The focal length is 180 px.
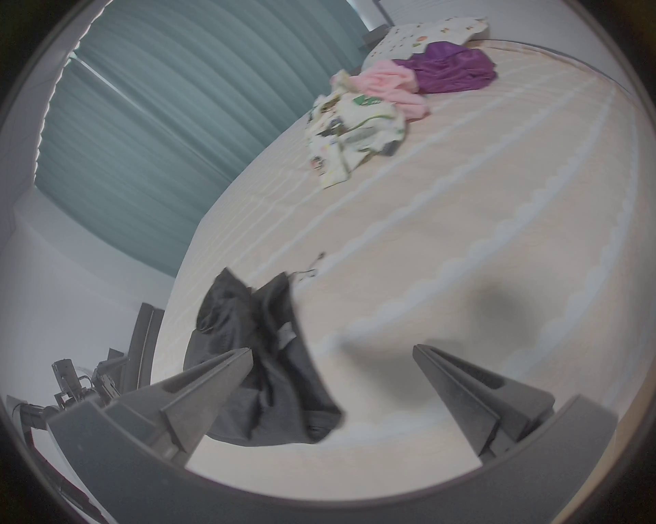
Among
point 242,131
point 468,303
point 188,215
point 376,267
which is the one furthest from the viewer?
point 188,215

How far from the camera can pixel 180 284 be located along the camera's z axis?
656 millimetres

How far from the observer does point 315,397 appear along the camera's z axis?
0.125m

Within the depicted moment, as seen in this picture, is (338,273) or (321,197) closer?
(338,273)

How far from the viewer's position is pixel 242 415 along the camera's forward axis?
0.456 ft

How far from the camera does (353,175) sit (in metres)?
0.243

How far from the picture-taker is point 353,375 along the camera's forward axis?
121 mm

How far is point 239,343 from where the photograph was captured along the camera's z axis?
127 millimetres

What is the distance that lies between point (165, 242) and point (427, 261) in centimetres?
240.2

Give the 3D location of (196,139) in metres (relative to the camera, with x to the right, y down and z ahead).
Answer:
(-1.050, -0.992, 1.032)

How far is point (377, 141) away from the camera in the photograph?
21.6 cm

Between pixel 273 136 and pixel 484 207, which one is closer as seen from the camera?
pixel 484 207

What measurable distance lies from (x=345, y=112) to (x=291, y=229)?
0.677 feet

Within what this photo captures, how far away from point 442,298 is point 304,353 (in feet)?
0.416

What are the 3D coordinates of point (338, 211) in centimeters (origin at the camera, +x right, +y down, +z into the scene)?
(1.4, -6.6, 22.3)

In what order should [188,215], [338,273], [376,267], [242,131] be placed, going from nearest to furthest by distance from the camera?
1. [376,267]
2. [338,273]
3. [242,131]
4. [188,215]

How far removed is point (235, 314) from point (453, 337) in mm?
164

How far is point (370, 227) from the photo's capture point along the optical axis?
0.588ft

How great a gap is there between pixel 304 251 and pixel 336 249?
0.050 metres

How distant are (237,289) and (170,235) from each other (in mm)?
2164

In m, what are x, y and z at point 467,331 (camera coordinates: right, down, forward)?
(0.090, 0.045, 0.091)

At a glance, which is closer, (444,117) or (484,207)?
(484,207)

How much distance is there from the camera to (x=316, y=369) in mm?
141
